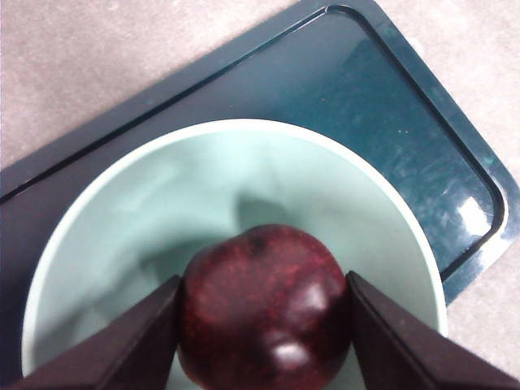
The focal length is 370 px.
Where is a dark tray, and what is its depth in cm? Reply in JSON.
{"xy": [329, 68], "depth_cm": 19.3}
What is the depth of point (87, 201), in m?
0.105
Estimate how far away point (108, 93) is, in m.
0.173
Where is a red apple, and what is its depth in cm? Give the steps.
Location: (264, 318)
Edges: (182, 307), (347, 307)
Apparent size = 347 - 182 = 165 px
Real size: about 4.6 cm
Depth = focal length * real size / apparent size = 370 * 4.6 / 165 = 10.3 cm
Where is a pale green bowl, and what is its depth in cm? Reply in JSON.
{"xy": [206, 182], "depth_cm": 14.1}
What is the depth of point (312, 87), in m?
0.189
